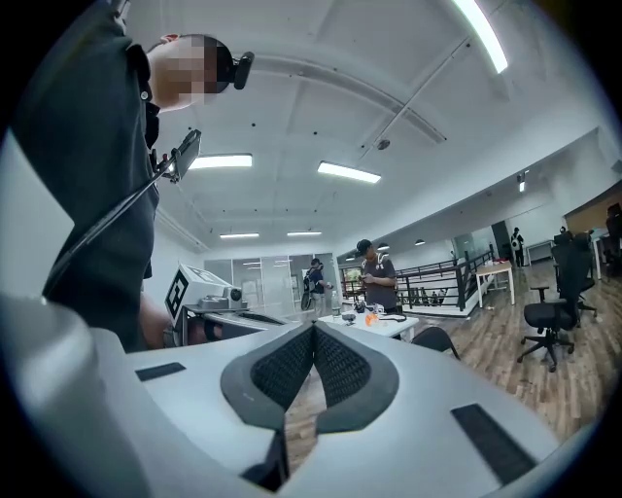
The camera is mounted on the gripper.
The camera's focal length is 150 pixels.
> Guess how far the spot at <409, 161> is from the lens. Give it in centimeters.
289.1 centimeters
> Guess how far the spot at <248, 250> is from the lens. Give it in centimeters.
534.8 centimeters
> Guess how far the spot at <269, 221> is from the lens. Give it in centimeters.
543.6 centimeters
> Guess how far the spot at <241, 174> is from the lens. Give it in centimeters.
297.4 centimeters
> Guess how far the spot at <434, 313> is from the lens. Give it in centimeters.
249.4 centimeters
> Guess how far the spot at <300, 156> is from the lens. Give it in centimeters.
276.3 centimeters
